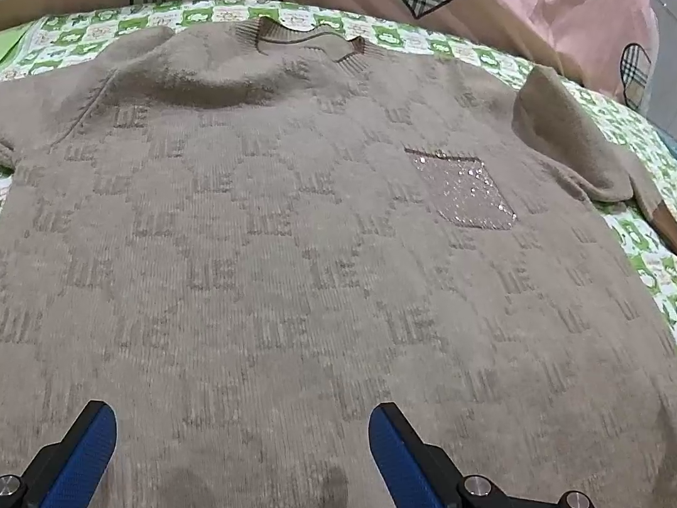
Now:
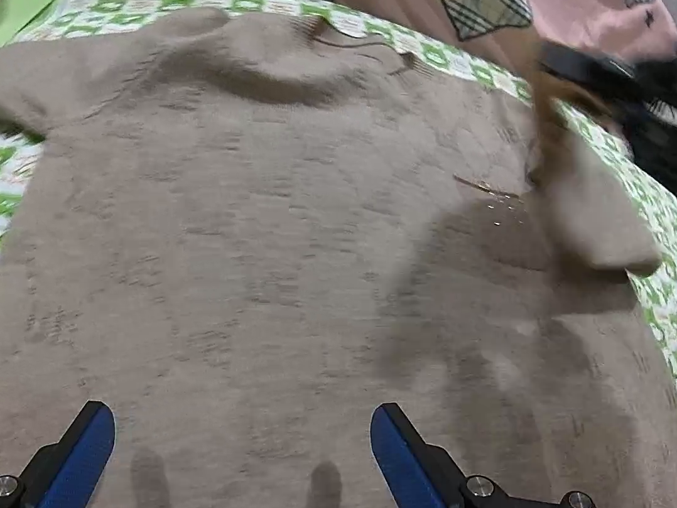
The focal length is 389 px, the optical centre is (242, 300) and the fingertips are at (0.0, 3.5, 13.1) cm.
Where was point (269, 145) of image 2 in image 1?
[212, 146]
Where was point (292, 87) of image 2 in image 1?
[233, 89]
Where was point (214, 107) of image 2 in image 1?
[161, 120]
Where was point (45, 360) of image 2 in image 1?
[16, 357]
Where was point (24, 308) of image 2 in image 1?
out of view
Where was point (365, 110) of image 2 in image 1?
[310, 99]
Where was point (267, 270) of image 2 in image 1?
[207, 259]
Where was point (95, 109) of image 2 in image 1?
[57, 138]
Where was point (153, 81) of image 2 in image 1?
[105, 105]
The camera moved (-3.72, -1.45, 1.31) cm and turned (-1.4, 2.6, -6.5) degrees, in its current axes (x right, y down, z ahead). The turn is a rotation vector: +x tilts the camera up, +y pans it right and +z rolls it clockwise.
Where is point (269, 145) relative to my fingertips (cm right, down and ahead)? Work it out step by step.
Same point in image 1: (212, 146)
Lens distortion: small
With the camera's turn undone = (212, 146) rotated by (1.4, -2.6, 6.5) degrees = (212, 131)
Disparity in x = 212 - 269 = -57 px
Pixels from centre = 212 - 242 = -30 px
Depth = (focal length * move right - pixels from centre * move ahead) / disparity = (389 * (-3.72) - (-30) * 1.31) / (-57) = (-1447.08 - (-39.3)) / (-57) = -1407.78 / (-57) = 24.7 cm
Right of the camera: about 1.8 cm
Down from the camera: about -10.5 cm
From the fingertips = (right, down, depth) - fingertips = (1.8, -10.5, 24.7) - (0.0, 3.5, 13.1) = (1.8, -14.0, 11.6) cm
Would closing now pinch that exact spot? no
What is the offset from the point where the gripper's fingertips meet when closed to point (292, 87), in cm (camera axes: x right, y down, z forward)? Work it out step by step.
Same point in image 1: (233, 89)
Lens distortion: too large to triangulate
Depth by eye: about 26.4 cm
Right of the camera: about 3.9 cm
Down from the camera: about -16.4 cm
From the fingertips = (right, down, depth) - fingertips = (3.9, -16.4, 26.4) - (0.0, 3.5, 13.1) = (3.9, -19.9, 13.3) cm
Would closing now pinch that exact spot? no
